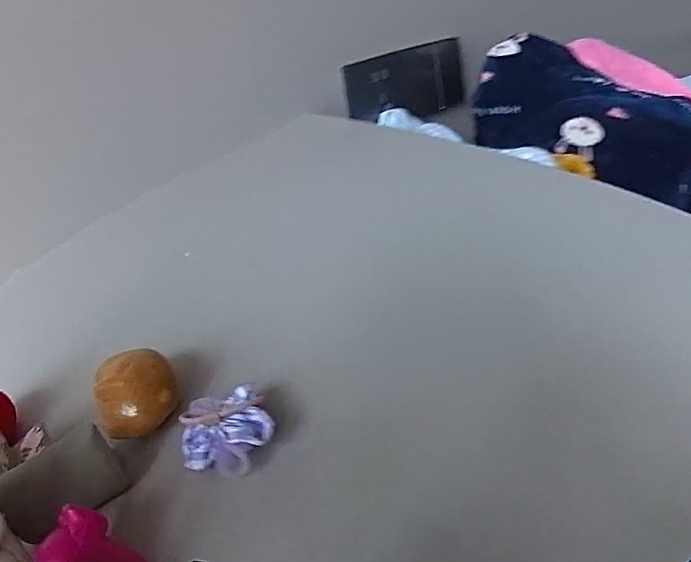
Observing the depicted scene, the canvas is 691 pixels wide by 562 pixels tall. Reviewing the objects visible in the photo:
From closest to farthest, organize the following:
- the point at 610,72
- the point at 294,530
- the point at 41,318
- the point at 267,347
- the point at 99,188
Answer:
the point at 294,530 < the point at 267,347 < the point at 41,318 < the point at 99,188 < the point at 610,72

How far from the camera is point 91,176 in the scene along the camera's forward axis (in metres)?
0.434

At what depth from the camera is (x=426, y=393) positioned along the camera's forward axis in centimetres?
21.1

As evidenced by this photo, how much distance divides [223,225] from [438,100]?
380mm

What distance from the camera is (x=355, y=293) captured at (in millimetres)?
274

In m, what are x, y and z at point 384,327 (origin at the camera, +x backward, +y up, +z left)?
(-0.250, -0.021, -0.018)

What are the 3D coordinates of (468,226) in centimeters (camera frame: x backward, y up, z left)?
(-31.1, 3.2, -6.9)

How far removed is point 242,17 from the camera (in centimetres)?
47.0

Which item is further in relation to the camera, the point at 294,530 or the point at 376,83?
the point at 376,83

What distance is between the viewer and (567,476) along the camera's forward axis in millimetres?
167

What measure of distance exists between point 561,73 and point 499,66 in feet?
0.236

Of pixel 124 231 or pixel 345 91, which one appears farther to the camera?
pixel 345 91

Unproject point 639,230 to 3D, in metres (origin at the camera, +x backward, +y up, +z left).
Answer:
(-0.283, 0.035, -0.163)

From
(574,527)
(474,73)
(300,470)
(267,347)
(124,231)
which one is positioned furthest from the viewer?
(474,73)

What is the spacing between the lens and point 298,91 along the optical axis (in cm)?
53.8

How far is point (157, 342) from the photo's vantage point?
277 millimetres

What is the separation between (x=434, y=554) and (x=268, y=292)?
171 millimetres

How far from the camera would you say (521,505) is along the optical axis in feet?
0.530

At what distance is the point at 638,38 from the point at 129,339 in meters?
1.066

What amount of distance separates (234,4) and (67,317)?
1.016 feet

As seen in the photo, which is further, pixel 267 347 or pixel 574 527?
pixel 267 347

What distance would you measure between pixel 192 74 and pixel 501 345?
38.0 cm

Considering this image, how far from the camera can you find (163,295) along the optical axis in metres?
0.313
